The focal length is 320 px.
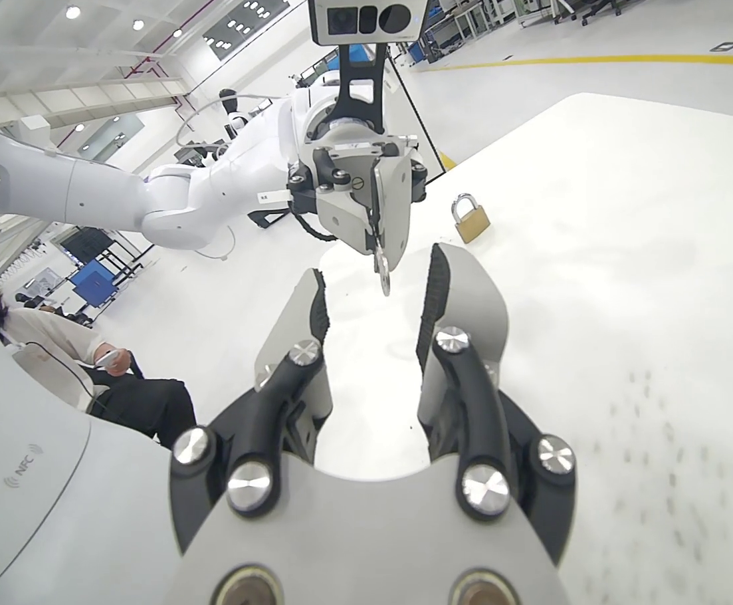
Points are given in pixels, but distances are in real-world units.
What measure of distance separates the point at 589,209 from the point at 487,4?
6.992 meters

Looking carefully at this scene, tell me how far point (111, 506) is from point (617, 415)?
17.03 inches

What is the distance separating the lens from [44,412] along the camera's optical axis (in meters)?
0.292

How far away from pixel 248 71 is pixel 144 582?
7.440 m

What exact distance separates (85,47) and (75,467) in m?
7.713

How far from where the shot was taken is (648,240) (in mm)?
286

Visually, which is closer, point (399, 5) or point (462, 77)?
point (399, 5)

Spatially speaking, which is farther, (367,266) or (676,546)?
(367,266)

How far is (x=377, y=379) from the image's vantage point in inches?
14.72

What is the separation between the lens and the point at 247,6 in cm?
520.7

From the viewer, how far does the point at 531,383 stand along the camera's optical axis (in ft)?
0.880

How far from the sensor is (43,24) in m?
3.472

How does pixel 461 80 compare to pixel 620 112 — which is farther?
pixel 461 80

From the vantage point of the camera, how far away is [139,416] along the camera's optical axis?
1005 mm

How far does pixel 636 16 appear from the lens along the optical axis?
2484 mm

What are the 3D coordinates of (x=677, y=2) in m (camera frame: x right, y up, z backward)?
(2.768, 2.620, -2.228)

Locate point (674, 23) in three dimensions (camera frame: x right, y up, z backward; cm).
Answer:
(238.8, 212.4, -199.6)

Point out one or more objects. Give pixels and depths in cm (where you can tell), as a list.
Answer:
- key (385, 274)
- padlock (471, 219): 42.7 cm
- table (625, 202): 32.9 cm
